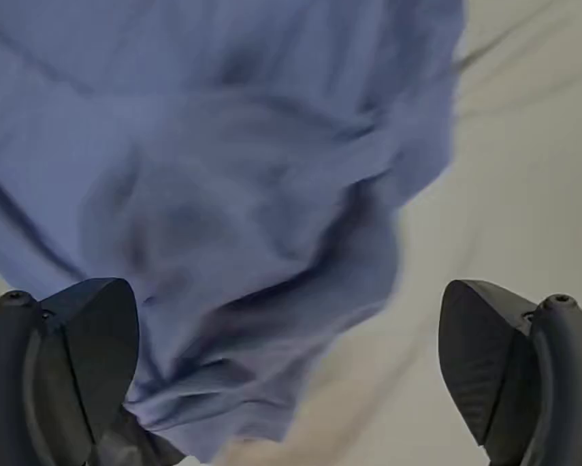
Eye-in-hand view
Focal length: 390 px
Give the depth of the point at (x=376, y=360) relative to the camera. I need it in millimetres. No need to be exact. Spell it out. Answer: One hundred eighty-six millimetres
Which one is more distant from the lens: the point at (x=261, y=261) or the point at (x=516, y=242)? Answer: The point at (x=516, y=242)
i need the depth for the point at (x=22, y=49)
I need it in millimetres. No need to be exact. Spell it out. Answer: One hundred seventy-five millimetres
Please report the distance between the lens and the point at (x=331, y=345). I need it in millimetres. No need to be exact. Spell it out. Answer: One hundred eighty-four millimetres
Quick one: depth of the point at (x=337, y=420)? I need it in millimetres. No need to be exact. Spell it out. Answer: One hundred eighty millimetres
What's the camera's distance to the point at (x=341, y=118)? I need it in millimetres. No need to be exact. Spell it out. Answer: One hundred ninety-three millimetres
